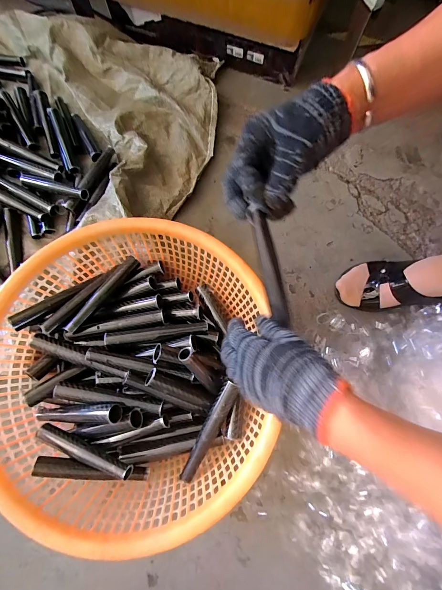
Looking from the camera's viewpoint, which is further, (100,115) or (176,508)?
(100,115)

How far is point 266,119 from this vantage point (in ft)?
0.831

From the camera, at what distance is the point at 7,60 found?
597 millimetres

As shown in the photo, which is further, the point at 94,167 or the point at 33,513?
the point at 94,167

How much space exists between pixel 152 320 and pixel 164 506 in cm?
24.1

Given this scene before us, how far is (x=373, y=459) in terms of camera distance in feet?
0.672

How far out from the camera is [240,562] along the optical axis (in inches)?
15.85

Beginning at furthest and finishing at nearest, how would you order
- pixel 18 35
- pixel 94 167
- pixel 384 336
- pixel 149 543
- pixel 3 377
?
pixel 18 35 > pixel 94 167 > pixel 384 336 > pixel 3 377 > pixel 149 543

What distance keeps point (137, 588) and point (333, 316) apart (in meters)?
0.506

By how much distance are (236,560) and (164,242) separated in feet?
1.586

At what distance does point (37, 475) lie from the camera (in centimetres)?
34.9

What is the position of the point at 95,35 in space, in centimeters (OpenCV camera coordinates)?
(-25.8, -53.4, 56.5)

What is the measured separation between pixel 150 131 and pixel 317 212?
38.4 centimetres

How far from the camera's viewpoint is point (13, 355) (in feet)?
1.319

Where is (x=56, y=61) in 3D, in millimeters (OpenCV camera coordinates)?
(-344, -487, 574)

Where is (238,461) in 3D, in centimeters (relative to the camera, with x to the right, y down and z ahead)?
(2.2, 20.7, 34.2)

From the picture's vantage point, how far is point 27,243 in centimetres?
52.2

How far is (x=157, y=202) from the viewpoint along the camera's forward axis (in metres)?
0.523

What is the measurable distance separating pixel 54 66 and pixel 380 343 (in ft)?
2.785

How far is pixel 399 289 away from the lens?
43.6 cm

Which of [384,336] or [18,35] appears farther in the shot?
[18,35]

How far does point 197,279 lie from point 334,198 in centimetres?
32.5

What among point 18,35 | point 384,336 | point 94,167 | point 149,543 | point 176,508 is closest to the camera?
point 149,543
